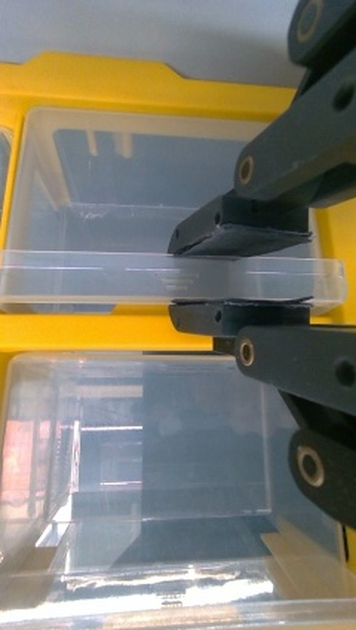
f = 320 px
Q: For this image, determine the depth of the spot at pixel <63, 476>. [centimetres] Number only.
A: 16.8
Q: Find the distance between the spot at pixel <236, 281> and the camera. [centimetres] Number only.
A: 8.9
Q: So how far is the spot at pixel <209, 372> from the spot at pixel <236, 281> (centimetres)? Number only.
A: 10.9
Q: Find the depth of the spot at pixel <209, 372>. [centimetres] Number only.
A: 18.9
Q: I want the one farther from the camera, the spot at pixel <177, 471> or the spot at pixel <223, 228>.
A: spot at pixel <177, 471>
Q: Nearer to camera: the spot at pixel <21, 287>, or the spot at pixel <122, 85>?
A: spot at pixel <21, 287>
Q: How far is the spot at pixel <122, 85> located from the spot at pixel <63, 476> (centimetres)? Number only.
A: 18.5
